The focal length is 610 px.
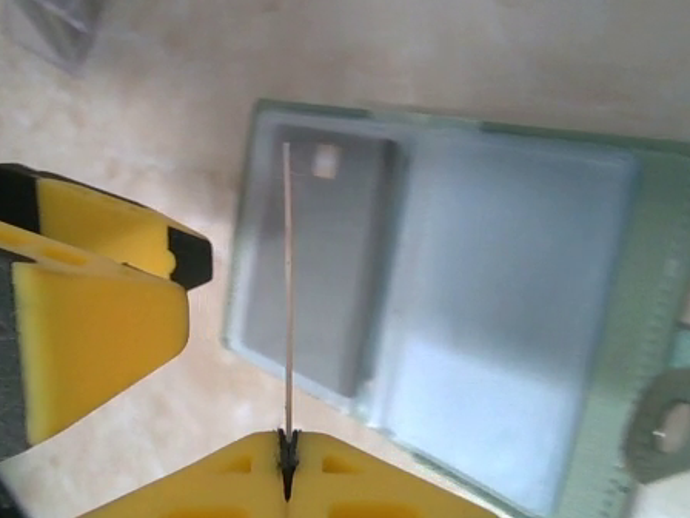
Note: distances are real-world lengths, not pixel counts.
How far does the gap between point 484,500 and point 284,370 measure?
0.089m

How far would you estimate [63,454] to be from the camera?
379 mm

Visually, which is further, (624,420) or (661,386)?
(624,420)

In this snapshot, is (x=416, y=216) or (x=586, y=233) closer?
(x=586, y=233)

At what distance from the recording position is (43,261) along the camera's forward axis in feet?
0.355

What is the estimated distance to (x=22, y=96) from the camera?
415mm

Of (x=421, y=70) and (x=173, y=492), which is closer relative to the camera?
(x=173, y=492)

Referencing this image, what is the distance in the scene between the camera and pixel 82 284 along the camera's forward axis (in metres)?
0.109

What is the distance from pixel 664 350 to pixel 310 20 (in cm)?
15.8

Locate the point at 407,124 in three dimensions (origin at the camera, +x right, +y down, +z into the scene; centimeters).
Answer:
(2.0, -4.3, 19.5)

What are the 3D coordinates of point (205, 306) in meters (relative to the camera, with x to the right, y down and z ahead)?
(-0.063, 0.021, 0.271)

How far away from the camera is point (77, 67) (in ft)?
1.134

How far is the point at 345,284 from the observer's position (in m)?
0.207

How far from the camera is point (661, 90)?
0.148 m

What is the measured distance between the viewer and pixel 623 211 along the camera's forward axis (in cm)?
15.4

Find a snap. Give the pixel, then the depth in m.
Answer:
[675, 409], 0.119 m

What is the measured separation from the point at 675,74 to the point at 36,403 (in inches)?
6.09

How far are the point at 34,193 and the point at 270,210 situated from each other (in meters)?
0.088
